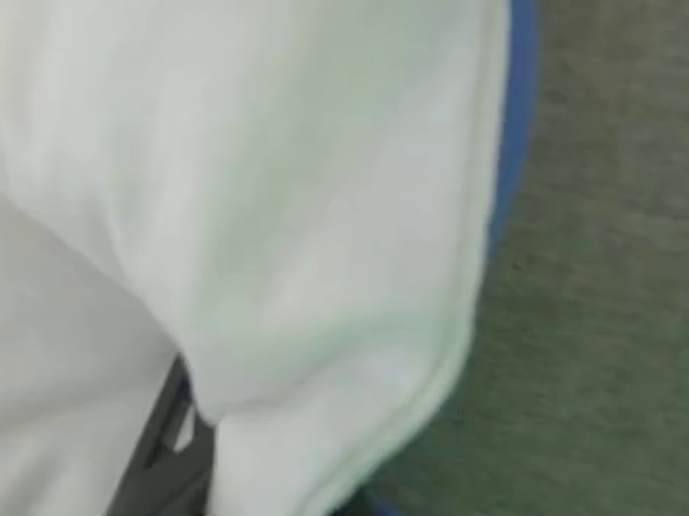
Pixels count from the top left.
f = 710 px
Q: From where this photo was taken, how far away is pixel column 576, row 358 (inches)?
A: 4.0
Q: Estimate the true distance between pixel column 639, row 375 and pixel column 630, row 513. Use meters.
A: 0.019
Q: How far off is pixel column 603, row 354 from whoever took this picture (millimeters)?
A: 101
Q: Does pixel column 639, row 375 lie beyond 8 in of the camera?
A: no
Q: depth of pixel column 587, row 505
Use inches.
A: 4.1
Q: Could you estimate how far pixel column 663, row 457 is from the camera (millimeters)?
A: 102
